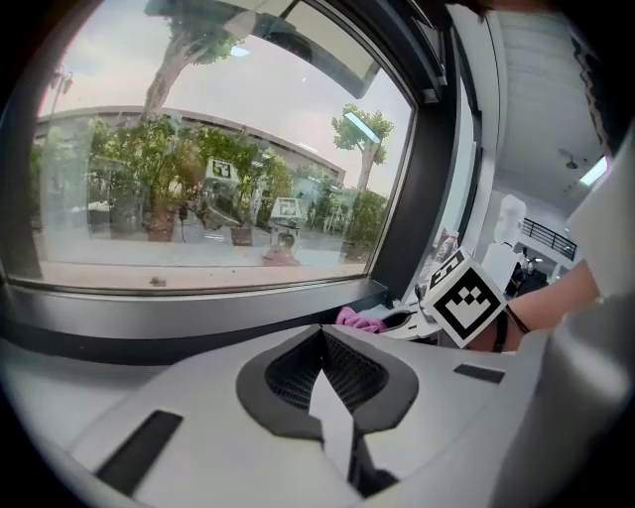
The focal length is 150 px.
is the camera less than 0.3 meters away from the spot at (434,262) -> No
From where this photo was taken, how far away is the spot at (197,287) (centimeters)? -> About 19.6 centimeters
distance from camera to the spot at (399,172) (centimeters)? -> About 36.3 centimeters
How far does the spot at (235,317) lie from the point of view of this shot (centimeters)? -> About 17.5 centimeters
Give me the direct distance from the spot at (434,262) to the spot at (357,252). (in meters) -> About 0.455 meters
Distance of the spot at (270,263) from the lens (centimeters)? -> About 27.0 centimeters
